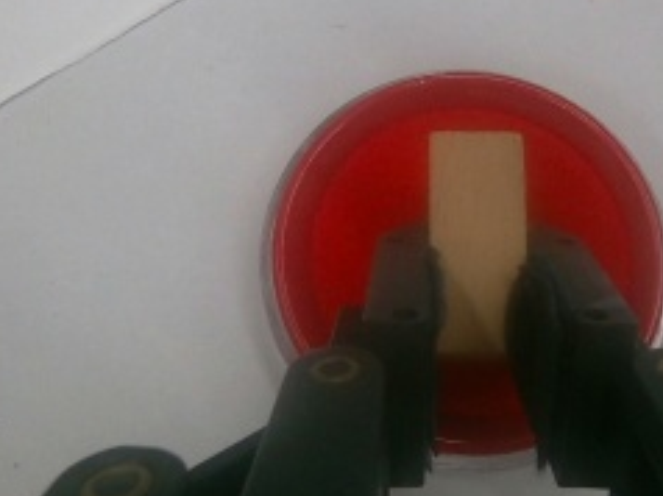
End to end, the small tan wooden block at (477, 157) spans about 1.3 inches.
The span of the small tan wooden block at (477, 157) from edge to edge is 0.6 inches.
